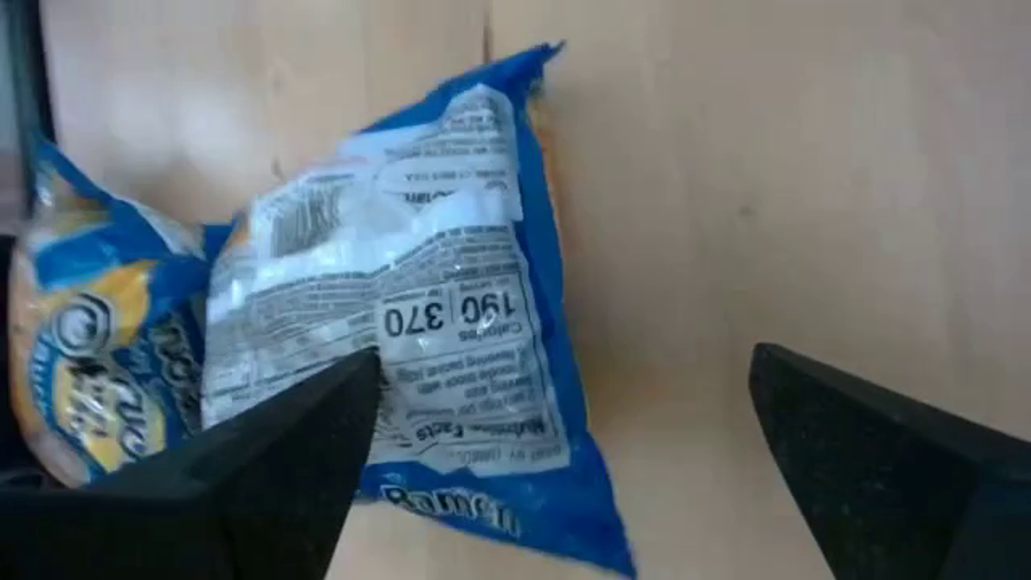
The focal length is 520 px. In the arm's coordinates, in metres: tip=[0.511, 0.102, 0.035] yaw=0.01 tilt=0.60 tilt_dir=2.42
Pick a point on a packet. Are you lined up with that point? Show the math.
Packet: pixel (392, 255)
Spot straight below the gripper: (565, 377)
Gap right in the picture: about -0.031 m
Gap up in the picture: about 0.025 m
Picture right, in the arm's axes = (cos(yaw), sin(yaw)) = (cos(0.01), sin(0.01)) = (1.000, 0.010)
Picture up, in the arm's axes = (-sin(yaw), cos(yaw)) = (-0.010, 1.000)
Move = gap right * picture right + gap up * picture up = -0.031 * (1.000, 0.010) + 0.025 * (-0.010, 1.000) = (-0.031, 0.025) m
Goal = tip + move = (0.511, 0.102) + (-0.031, 0.025) = (0.480, 0.127) m
Length of the move = sqrt((-0.031)^2 + 0.025^2) = 0.040 m
Lined up (within 0.02 m)? 0.040 >= 0.02, so no
